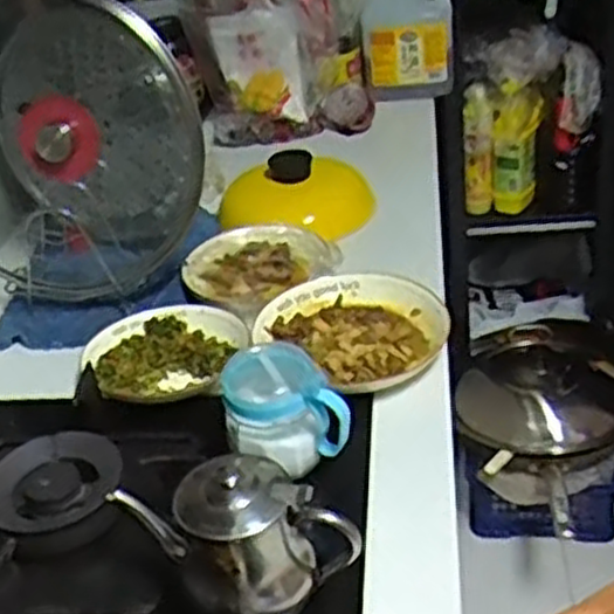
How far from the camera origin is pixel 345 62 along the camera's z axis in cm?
148.4

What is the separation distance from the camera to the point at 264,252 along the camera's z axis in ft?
3.597

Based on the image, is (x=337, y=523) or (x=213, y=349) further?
(x=213, y=349)

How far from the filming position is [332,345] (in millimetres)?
915

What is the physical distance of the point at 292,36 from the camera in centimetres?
141.9

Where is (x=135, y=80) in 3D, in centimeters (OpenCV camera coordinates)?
(-20.2, -26.6, 108.2)

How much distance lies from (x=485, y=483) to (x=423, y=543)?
0.908m

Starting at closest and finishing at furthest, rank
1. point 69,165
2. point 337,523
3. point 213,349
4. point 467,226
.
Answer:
point 337,523 < point 213,349 < point 69,165 < point 467,226

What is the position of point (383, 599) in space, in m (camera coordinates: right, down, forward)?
(0.061, 0.237, 0.751)

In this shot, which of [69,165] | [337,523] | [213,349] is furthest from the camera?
[69,165]

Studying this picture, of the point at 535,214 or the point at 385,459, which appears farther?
the point at 535,214

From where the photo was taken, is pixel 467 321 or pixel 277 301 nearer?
pixel 277 301

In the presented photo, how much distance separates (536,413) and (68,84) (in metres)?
0.986

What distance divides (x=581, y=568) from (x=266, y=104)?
983 mm

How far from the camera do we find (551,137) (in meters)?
1.710

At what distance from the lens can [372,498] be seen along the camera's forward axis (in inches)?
30.55

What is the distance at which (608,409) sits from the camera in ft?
5.474

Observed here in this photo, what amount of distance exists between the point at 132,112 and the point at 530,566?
1061mm

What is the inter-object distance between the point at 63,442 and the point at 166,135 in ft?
1.455

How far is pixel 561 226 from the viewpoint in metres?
1.887

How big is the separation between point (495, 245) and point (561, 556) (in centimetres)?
65.4

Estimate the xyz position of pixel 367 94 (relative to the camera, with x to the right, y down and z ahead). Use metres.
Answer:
(0.094, -0.331, 1.450)

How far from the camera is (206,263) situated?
1.100m
